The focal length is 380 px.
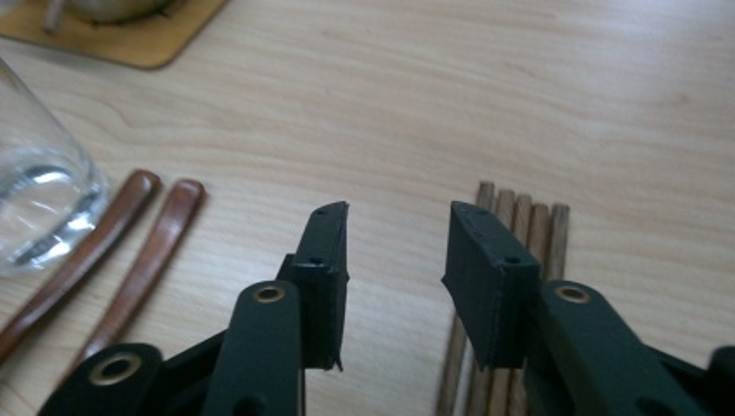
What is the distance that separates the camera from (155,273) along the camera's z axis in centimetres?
15.6

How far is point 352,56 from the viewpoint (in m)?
0.230

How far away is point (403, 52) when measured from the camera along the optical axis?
9.07 inches

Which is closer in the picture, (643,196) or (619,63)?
(643,196)

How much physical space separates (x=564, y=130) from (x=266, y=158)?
154 mm

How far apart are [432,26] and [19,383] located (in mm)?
271

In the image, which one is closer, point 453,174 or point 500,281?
point 500,281

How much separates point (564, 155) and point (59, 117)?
0.274 m

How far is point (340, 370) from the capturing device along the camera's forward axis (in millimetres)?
134

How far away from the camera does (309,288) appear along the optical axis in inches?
2.88

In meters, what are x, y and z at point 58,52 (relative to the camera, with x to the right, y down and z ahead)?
(-0.198, -0.099, 0.240)

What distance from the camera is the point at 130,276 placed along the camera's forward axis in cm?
15.4

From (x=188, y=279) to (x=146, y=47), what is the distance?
0.164m

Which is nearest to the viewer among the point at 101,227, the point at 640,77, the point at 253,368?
the point at 253,368

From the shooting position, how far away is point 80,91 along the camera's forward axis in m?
0.221

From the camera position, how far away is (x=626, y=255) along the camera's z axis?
159mm

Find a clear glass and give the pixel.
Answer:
(35, 195)

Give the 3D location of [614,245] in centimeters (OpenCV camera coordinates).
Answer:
(10.7, 1.6, 16.1)
